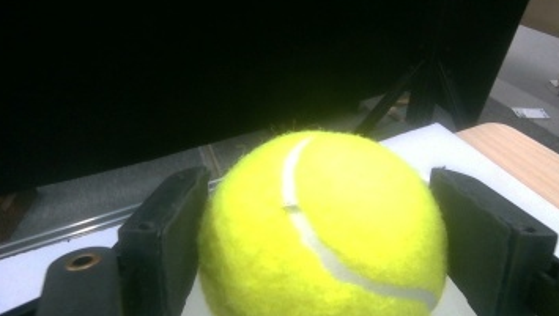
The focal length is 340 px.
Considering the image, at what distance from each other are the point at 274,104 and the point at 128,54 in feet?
1.642

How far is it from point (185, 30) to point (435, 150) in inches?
32.81

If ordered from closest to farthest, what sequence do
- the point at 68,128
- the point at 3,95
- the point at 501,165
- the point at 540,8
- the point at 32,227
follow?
1. the point at 501,165
2. the point at 3,95
3. the point at 68,128
4. the point at 32,227
5. the point at 540,8

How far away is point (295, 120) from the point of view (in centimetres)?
131.9

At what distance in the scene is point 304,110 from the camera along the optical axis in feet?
4.284

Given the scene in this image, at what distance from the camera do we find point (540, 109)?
1.577m

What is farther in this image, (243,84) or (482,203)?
(243,84)

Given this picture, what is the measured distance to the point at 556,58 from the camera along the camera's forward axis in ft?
6.387

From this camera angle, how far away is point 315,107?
1315 mm

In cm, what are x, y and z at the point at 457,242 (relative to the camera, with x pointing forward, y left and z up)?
(8.4, -4.5, -2.1)

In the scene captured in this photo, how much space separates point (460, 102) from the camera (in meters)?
1.273

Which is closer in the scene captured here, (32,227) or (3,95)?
(3,95)

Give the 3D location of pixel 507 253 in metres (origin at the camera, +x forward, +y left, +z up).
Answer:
(0.067, -0.046, -0.019)

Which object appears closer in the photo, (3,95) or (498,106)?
(3,95)

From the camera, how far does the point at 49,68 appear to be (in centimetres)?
91.8

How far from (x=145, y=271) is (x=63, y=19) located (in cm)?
101.1

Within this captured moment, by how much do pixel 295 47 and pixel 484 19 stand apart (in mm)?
596

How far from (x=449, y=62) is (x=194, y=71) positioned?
893 mm

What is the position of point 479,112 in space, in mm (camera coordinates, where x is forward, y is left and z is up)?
(1230, -729, 166)

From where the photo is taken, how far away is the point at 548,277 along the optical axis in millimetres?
65

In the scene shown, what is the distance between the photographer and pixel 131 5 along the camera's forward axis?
889mm

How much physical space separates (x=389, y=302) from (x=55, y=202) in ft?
4.875

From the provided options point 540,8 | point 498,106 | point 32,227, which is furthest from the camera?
point 498,106
